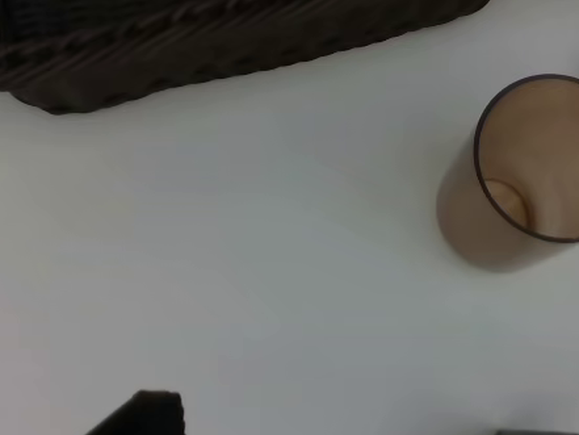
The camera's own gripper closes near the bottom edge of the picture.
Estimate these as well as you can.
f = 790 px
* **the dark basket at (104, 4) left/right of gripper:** left
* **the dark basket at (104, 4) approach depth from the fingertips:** 297 mm
